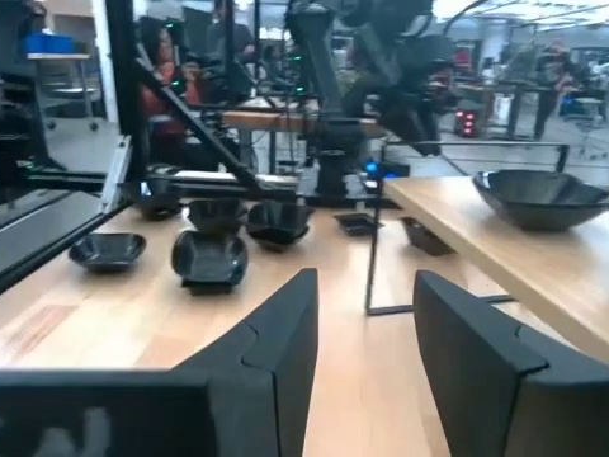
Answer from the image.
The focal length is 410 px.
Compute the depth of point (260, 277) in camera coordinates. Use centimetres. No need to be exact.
54 centimetres
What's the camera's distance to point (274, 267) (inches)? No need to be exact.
22 inches
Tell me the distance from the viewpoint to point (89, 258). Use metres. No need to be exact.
0.54 metres
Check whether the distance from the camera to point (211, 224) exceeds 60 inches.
no
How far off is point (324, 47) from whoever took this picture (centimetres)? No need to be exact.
73 centimetres
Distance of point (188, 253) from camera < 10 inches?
no
